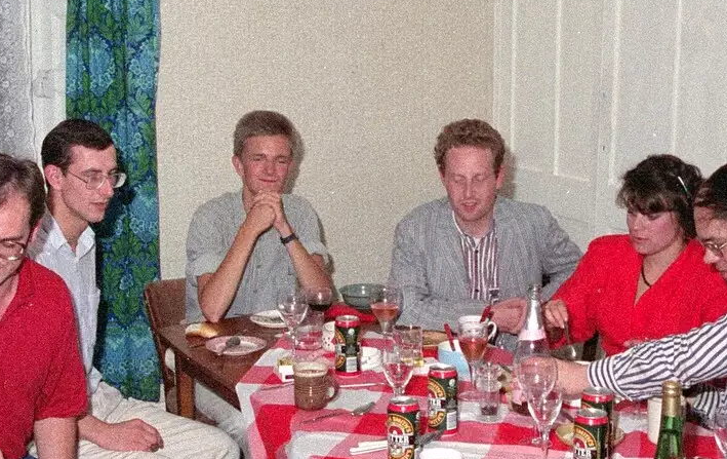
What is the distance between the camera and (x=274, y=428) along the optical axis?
9.72 ft

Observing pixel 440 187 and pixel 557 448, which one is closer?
pixel 557 448

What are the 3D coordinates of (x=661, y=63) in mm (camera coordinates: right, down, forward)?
(975, -543, 4548)

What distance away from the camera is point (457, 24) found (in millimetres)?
5221

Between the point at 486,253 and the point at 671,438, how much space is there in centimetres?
180

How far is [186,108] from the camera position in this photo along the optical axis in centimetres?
473

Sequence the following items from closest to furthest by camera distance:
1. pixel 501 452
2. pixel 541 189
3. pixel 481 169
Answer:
pixel 501 452 → pixel 481 169 → pixel 541 189

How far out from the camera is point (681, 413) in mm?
2318

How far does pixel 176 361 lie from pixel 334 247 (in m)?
1.36

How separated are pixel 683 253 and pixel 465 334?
2.14ft

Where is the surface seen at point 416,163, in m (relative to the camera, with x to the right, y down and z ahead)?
(0.20, -0.25, 5.20)

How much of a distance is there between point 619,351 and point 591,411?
1.03 metres

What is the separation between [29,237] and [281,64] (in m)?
2.13

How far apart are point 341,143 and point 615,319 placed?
1758mm

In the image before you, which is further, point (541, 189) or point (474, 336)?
point (541, 189)

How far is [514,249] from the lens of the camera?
13.3 ft

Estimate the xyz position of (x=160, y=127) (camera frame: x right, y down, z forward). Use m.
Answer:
(-0.71, -0.36, 4.70)

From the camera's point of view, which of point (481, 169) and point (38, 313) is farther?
point (481, 169)

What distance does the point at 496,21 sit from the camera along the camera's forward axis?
5.28m

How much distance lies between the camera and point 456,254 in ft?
13.3

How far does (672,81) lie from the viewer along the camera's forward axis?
452 centimetres

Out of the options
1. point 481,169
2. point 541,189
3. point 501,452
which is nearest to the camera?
point 501,452

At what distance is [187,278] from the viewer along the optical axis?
4.09m
